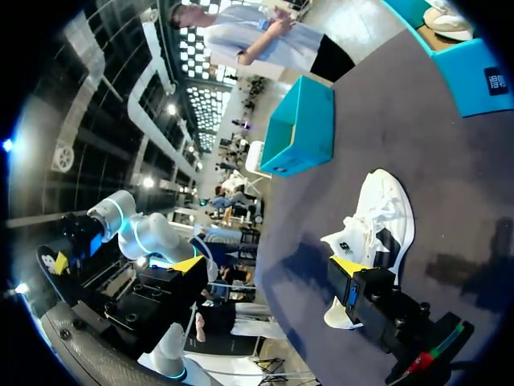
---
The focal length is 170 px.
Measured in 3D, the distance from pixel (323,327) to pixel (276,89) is 545.0 centimetres.
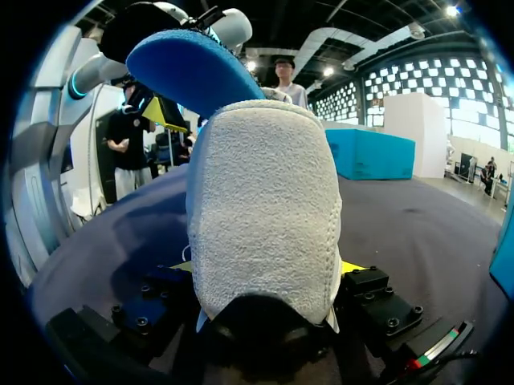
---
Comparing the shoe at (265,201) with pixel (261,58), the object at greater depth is pixel (261,58).
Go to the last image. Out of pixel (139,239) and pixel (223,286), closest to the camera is pixel (223,286).
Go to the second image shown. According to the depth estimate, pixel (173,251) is 16.2 centimetres from the camera.
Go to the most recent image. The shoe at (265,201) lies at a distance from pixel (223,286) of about 3.5 centimetres.
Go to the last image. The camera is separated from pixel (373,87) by 407.2 centimetres.
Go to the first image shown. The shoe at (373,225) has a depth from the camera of 21.4 centimetres.
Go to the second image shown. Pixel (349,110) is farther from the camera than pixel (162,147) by 239.4 centimetres.
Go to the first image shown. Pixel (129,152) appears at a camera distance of 384.8 centimetres.
